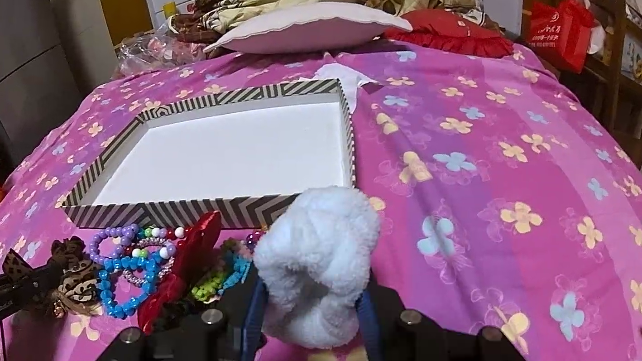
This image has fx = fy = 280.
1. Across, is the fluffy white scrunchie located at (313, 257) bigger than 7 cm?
no
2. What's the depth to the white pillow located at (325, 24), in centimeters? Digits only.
48
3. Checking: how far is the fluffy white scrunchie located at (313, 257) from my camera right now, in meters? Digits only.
0.09
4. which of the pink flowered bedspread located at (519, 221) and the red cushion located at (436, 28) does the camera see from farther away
red cushion
